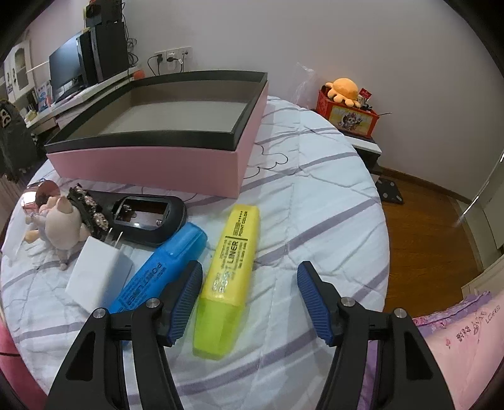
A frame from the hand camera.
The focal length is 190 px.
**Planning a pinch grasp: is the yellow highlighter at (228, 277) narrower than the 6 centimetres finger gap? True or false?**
true

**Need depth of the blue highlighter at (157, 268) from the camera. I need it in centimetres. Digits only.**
10.6

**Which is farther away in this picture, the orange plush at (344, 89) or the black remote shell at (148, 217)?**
orange plush

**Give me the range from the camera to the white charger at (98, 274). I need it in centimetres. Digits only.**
9.5

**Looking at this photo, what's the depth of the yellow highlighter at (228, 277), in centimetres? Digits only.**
10.6

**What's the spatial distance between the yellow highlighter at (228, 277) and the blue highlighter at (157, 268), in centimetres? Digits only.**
4.4

